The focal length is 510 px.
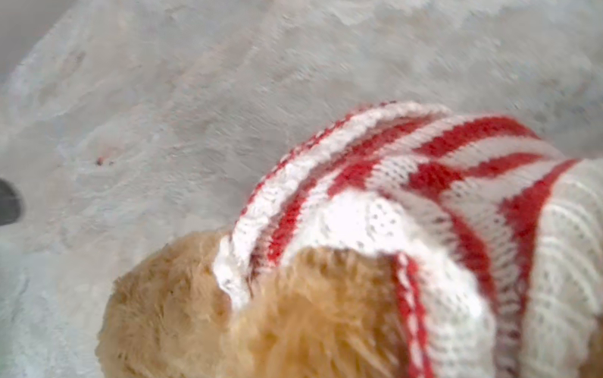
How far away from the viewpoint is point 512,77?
0.35m

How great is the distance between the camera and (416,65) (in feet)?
1.25

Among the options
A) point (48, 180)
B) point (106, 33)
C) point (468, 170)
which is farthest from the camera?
point (106, 33)

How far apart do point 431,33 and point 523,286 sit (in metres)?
0.33

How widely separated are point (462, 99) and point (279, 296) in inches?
11.81

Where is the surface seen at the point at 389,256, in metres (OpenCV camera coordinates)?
(0.015, 0.011, 0.092)

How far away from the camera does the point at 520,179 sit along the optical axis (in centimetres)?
10.9

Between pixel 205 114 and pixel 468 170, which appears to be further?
pixel 205 114

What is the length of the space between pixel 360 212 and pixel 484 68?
0.30 metres

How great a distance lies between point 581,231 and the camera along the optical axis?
0.314ft

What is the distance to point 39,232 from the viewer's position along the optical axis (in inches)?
17.89

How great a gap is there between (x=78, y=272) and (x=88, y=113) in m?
0.15

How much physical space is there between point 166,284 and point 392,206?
114 millimetres

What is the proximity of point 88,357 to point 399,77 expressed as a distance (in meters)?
0.31

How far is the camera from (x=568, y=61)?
0.34 meters

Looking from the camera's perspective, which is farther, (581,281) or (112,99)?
(112,99)

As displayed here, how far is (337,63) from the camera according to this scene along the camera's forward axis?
1.332ft

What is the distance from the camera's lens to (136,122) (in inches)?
18.09

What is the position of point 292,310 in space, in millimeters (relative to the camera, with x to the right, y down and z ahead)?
(-2, 19, 90)

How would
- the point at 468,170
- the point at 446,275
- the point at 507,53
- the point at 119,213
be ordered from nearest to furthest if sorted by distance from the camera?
1. the point at 446,275
2. the point at 468,170
3. the point at 507,53
4. the point at 119,213

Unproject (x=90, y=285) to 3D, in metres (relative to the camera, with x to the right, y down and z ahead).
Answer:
(-0.171, 0.071, 0.416)

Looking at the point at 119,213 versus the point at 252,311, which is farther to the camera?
the point at 119,213

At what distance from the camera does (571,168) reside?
11.0 cm
